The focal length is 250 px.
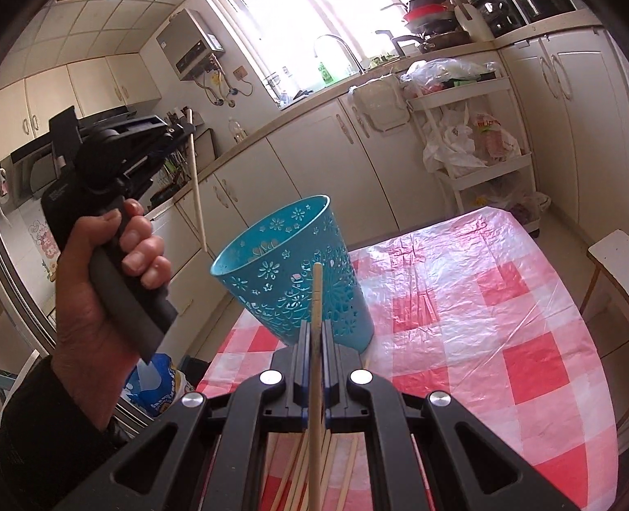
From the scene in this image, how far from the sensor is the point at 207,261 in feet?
4.983

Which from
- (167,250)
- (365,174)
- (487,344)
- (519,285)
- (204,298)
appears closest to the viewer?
(487,344)

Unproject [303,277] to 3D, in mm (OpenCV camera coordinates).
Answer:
(-9, 18, 205)

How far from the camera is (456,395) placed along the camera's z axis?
0.165 metres

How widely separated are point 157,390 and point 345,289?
0.705 meters

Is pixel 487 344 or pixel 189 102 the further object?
pixel 189 102

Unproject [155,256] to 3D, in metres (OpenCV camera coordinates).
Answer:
(-0.110, -0.001, 0.149)

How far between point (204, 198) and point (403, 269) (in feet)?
4.237

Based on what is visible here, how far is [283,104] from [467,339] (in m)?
1.710

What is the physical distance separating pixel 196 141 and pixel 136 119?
1852 mm

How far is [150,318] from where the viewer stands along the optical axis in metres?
0.132

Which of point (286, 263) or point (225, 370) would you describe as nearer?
point (286, 263)

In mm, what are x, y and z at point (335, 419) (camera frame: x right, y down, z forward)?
(6, 49, 64)

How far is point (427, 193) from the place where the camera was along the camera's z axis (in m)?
1.016

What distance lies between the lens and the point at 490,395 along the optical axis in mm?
145

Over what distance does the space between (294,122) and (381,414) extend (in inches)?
44.64

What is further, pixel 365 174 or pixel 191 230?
pixel 191 230

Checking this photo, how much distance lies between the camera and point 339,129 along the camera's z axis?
96.6cm

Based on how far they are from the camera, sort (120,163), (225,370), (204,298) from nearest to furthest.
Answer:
(120,163)
(225,370)
(204,298)

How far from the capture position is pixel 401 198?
1.072m

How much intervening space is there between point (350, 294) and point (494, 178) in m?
0.897

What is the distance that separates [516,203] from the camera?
2.343ft

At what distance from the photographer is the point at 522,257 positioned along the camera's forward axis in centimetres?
23.2
